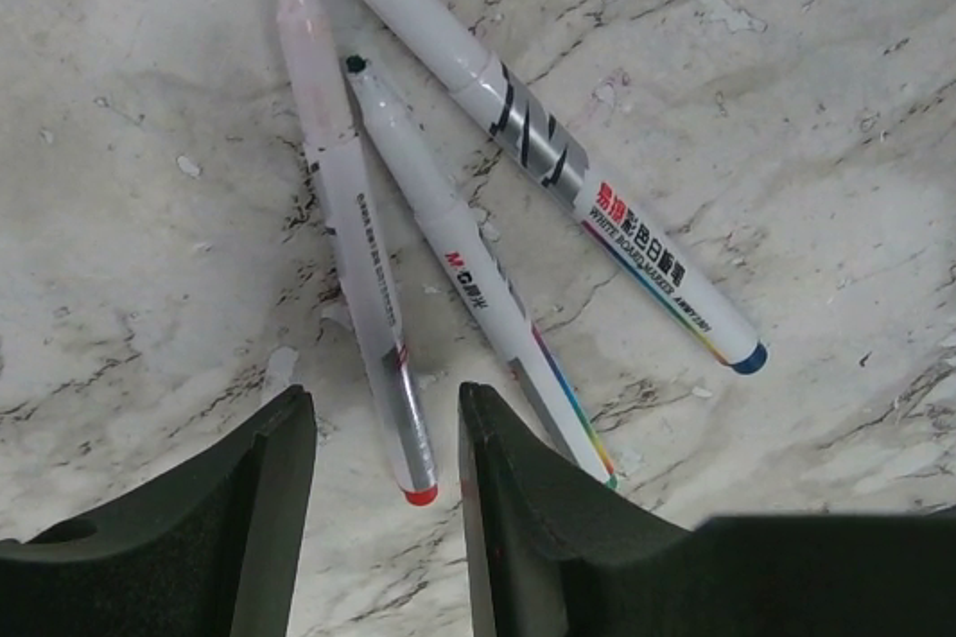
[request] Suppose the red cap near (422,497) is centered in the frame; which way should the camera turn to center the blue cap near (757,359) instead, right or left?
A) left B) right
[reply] B
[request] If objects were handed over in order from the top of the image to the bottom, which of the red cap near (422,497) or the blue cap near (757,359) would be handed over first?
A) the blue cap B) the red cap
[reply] A
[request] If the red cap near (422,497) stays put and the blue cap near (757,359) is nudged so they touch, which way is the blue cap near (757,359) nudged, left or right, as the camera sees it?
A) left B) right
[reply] A
